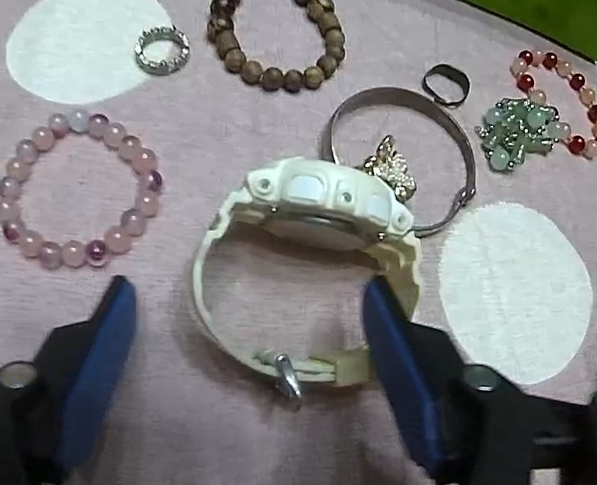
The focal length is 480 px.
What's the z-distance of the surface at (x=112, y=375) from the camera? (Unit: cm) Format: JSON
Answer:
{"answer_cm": 10.0}
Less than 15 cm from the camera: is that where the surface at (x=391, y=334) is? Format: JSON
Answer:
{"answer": true}
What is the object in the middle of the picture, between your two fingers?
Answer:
A white wristwatch
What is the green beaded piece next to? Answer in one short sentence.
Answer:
It is next to a string of red and pale pink beads.
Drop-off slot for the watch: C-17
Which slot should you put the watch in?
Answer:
Slot C-17
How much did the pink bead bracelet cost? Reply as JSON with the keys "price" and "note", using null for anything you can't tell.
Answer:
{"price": null, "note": "The price can't be told from the photo."}
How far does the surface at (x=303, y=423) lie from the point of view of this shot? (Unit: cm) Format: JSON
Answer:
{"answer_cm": 13.4}
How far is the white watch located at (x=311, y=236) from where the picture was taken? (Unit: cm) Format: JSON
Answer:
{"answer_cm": 13.7}
